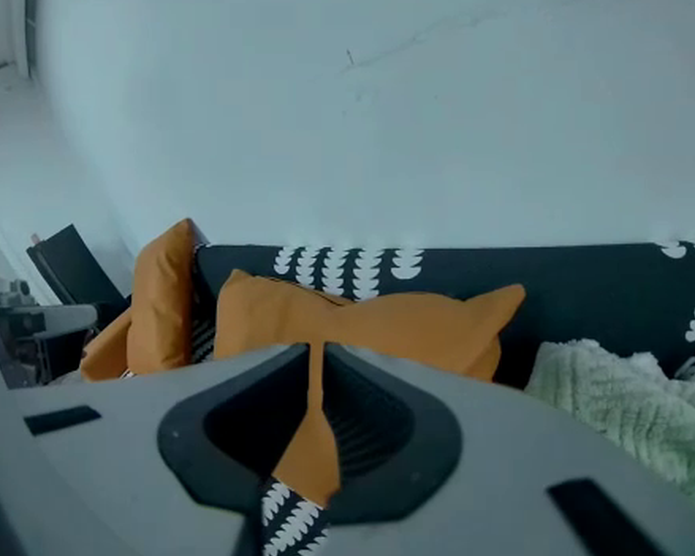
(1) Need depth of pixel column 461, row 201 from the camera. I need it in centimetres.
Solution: Roughly 30.7 cm
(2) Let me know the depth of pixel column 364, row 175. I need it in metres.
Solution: Roughly 0.339 m
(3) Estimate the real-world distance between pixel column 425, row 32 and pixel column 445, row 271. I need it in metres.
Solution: Roughly 0.304 m
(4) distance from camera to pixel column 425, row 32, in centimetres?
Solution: Roughly 17.7 cm
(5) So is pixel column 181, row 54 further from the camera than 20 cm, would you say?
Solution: Yes
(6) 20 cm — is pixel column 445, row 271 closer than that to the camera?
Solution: No
